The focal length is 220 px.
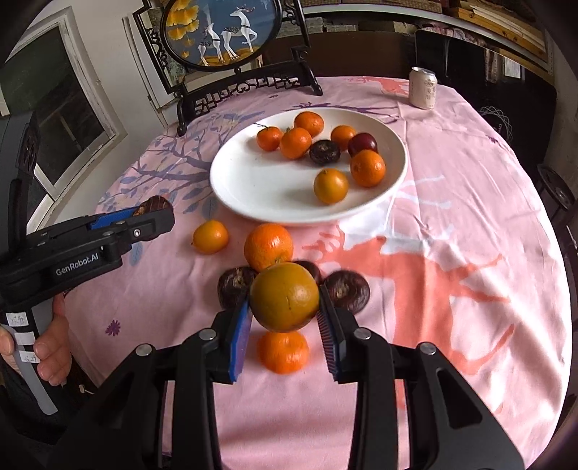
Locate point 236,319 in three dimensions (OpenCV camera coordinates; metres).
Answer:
(-0.020, 0.034, 0.085)

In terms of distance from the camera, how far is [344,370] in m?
0.06

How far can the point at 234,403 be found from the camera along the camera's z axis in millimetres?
139

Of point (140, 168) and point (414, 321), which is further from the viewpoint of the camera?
point (140, 168)

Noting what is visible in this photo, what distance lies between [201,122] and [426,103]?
21.75 inches

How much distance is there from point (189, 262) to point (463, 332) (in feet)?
0.94

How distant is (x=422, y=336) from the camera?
0.14 metres

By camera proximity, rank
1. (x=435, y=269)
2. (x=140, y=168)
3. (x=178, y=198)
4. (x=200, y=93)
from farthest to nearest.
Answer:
(x=200, y=93)
(x=140, y=168)
(x=178, y=198)
(x=435, y=269)

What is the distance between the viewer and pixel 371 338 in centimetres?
7.0

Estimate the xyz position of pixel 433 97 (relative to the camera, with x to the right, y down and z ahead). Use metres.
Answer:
(0.320, -0.301, 0.331)

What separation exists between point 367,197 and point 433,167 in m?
0.13

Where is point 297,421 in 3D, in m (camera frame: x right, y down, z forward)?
(0.009, 0.138, 0.123)

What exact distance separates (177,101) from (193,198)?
4.860 ft

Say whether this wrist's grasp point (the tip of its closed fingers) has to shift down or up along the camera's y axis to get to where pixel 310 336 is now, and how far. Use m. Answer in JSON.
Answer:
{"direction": "down", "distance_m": 0.045}

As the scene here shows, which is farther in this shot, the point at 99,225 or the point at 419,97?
the point at 419,97

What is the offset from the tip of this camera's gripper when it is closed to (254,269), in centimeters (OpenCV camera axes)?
(-2.9, -0.7, 6.9)

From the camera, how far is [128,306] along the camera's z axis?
214 mm

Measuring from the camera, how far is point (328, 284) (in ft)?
0.56

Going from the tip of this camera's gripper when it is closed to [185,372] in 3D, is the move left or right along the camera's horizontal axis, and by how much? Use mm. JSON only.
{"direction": "left", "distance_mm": 31}

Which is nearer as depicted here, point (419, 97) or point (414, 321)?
point (414, 321)

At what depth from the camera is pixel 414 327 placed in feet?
0.49

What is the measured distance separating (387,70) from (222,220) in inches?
45.15

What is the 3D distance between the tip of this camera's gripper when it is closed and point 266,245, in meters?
0.07

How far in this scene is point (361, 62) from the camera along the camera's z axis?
2.703 feet

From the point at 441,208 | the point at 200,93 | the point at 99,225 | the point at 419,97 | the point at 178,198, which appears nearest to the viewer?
the point at 99,225

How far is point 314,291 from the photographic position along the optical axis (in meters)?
0.10

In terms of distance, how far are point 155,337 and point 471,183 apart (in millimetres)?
423
